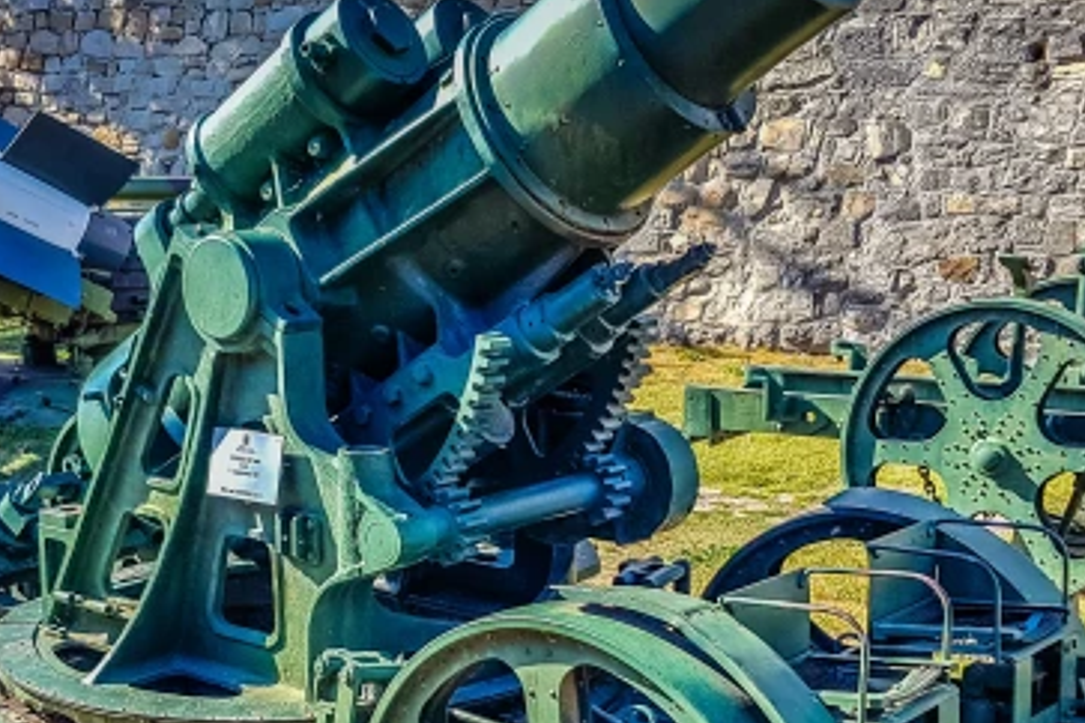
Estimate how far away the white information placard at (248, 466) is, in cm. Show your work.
Edges: (208, 466), (282, 466)
Physical span ~ 16.8 cm
Apparent span = 282 - 208 = 74 px
Focal length ~ 1910 px
Depth = focal length * physical span / apparent span = 1910 * 16.8 / 74 = 433.6 cm
